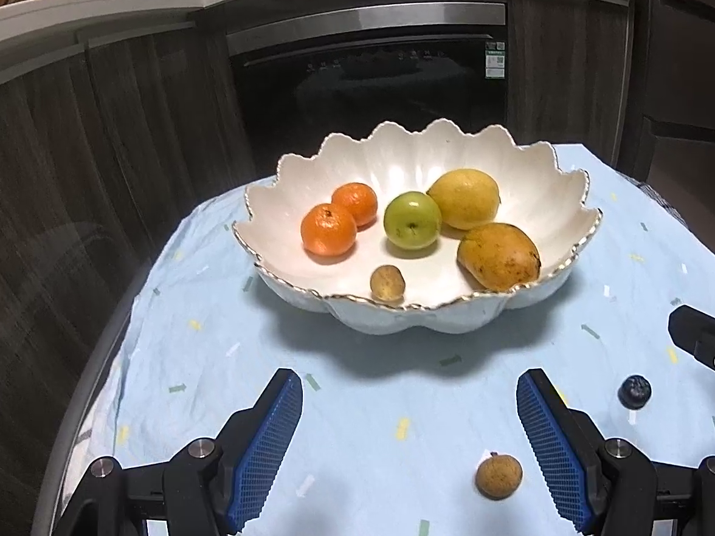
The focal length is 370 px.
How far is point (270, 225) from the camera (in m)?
0.296
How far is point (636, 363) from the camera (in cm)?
21.4
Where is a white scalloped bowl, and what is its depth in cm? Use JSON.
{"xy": [543, 200], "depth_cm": 32.0}
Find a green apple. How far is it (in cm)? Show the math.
Pixel: (411, 219)
Opposite edges: (383, 220), (441, 220)
Span in pixels = 441 − 383 = 58 px
Physical span ≈ 4.6 cm
Depth = focal length × physical span ÷ span in pixels = 370 × 4.6 ÷ 58 = 29.3 cm
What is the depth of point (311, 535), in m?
0.149
